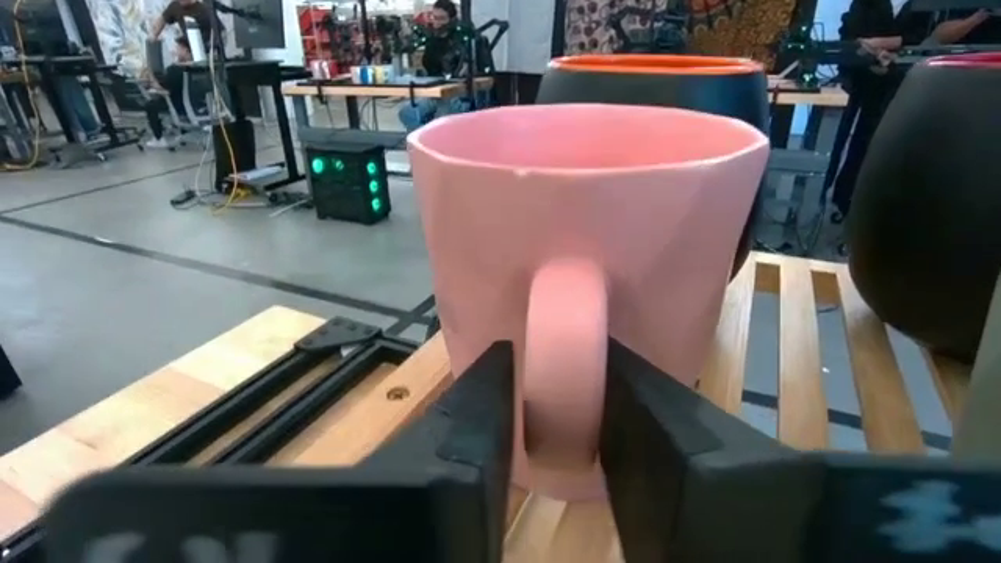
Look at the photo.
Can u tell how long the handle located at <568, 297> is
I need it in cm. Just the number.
3.9
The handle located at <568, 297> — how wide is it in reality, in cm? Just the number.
1.4
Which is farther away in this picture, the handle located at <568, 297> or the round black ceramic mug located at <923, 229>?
round black ceramic mug
